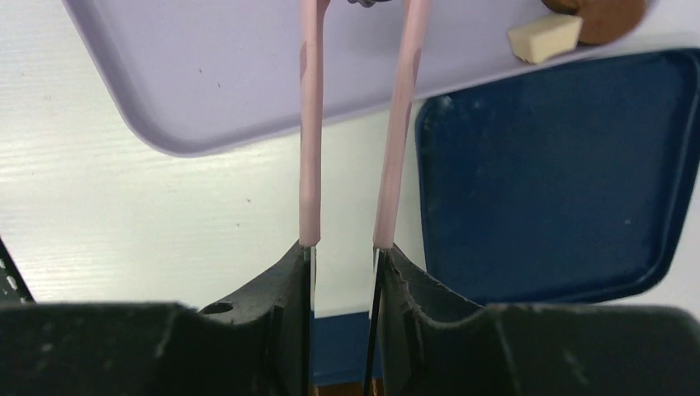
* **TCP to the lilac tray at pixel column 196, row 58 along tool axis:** 106 millimeters.
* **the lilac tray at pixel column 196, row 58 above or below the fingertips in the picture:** Above.
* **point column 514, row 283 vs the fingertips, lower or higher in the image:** Lower.
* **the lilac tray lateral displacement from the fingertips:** Left by 84 millimeters.
